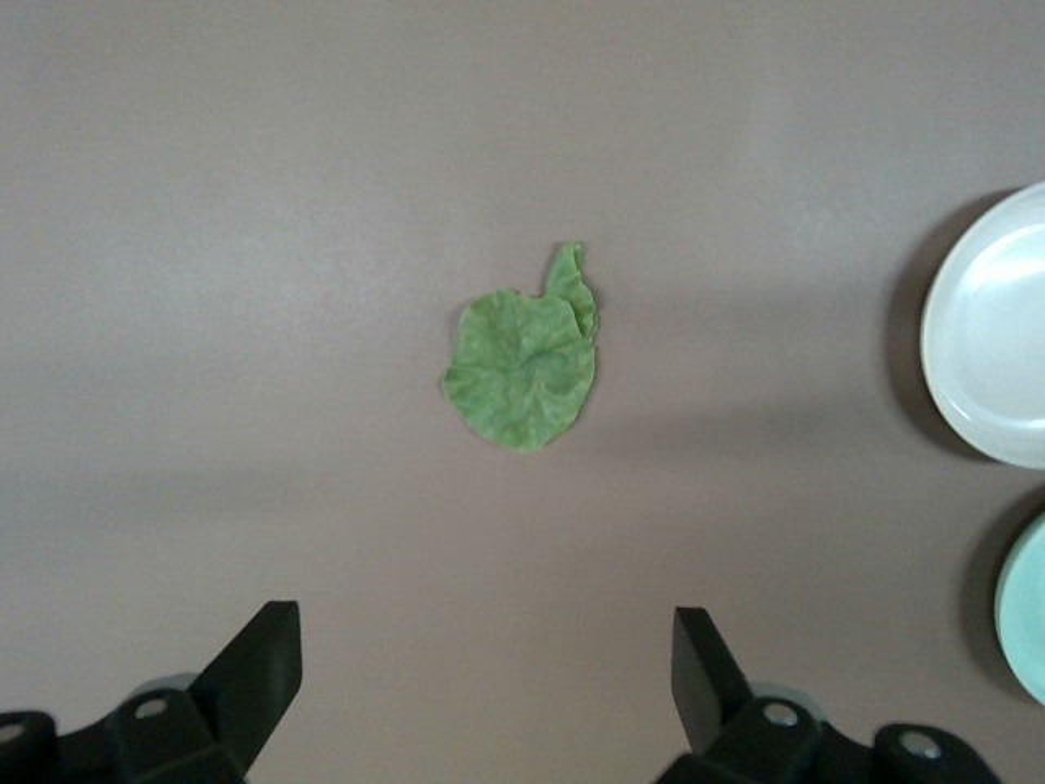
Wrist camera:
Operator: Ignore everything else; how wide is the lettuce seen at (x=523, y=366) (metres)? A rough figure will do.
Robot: approximately 0.12 metres
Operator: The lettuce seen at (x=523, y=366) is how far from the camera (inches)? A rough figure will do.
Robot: approximately 18 inches
